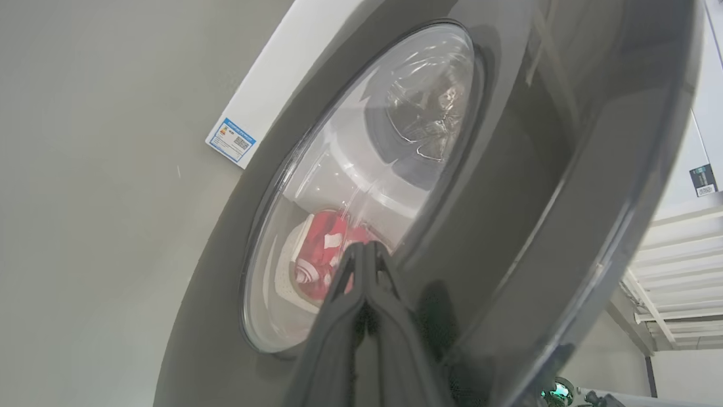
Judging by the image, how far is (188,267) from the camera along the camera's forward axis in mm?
640

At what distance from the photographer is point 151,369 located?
535mm

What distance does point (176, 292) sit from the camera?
0.610 meters

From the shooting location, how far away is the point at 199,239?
675 mm

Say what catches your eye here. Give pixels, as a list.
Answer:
- white slatted rack (701, 263)

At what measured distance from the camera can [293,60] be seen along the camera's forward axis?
0.474 metres
